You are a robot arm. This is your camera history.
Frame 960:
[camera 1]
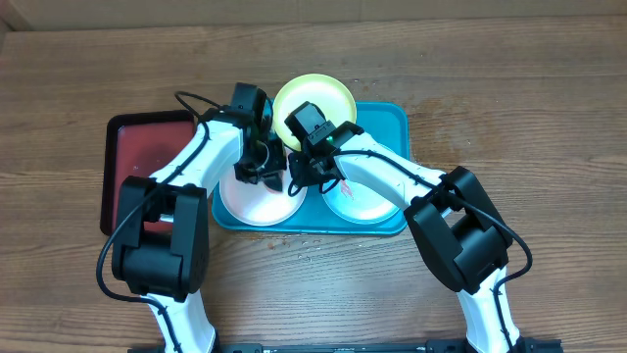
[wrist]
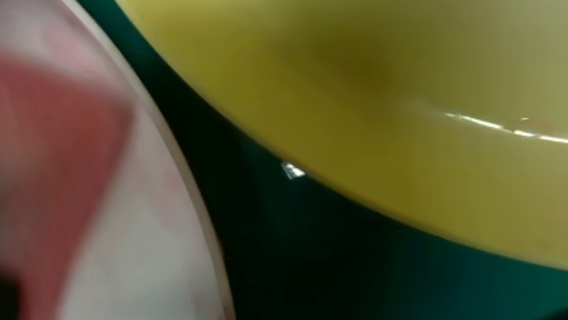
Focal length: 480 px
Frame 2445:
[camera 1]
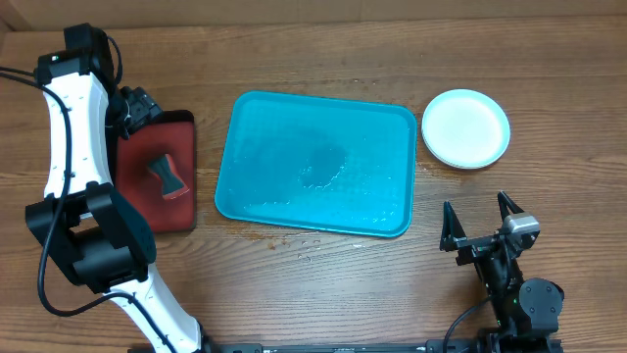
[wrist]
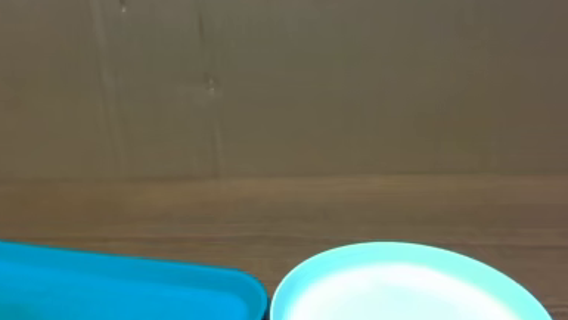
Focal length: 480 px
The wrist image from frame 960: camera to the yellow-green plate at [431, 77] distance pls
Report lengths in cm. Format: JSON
{"estimate_cm": 8.4}
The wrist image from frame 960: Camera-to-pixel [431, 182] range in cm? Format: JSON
{"estimate_cm": 8.2}
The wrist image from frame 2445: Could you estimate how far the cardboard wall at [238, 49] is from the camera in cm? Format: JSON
{"estimate_cm": 58.7}
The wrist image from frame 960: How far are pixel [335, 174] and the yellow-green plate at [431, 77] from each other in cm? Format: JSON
{"estimate_cm": 2.3}
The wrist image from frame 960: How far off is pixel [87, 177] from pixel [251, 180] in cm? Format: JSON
{"estimate_cm": 3.5}
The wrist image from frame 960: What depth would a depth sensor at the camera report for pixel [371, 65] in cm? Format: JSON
{"estimate_cm": 8.5}
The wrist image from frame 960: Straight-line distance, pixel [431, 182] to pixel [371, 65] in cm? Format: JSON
{"estimate_cm": 2.2}
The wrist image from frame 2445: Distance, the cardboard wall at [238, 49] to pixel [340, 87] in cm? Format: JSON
{"estimate_cm": 13.1}
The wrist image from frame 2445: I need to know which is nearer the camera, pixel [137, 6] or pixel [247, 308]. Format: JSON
{"estimate": "pixel [247, 308]"}
